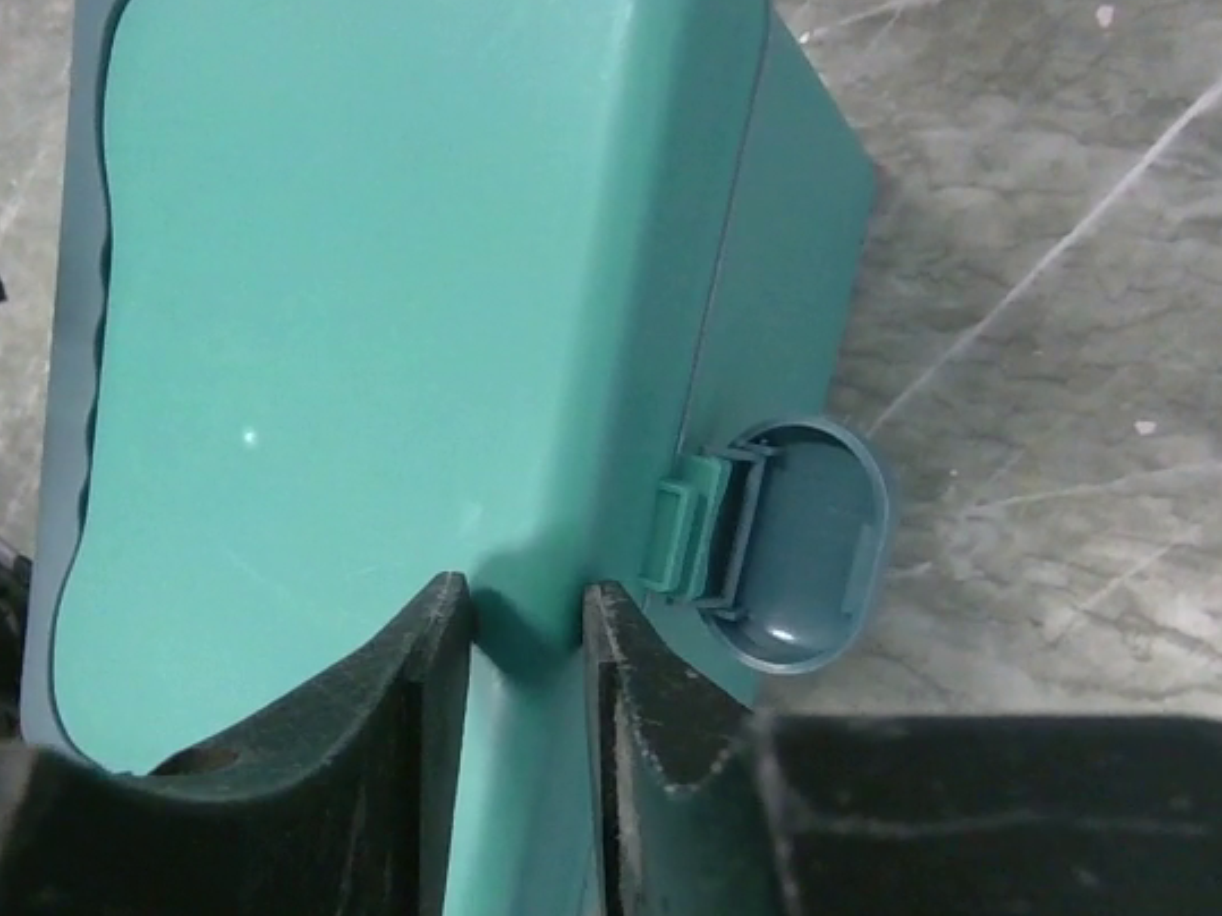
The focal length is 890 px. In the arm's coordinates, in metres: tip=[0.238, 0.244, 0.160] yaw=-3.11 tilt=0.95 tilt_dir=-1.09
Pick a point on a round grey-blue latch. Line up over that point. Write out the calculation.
Round grey-blue latch: at (769, 524)
Where the gripper would land: (544, 583)
Gap right in the picture ≈ 0.024 m
Gap up in the picture ≈ 0.007 m
Picture right, in the arm's axes = (cos(yaw), sin(yaw)) = (cos(-3.11), sin(-3.11)) = (-1.000, -0.032)
Picture up, in the arm's axes = (-sin(yaw), cos(yaw)) = (0.032, -1.000)
Move = gap right · picture right + gap up · picture up = 0.024 · (-1.000, -0.032) + 0.007 · (0.032, -1.000) = (-0.024, -0.008) m
New position = tip + move = (0.238, 0.244) + (-0.024, -0.008) = (0.214, 0.236) m
Length of the move = √((-0.024)² + (-0.008)²) = 0.025 m
Lined up to begin with (within 0.02 m)? 0.025 ≥ 0.02, so no
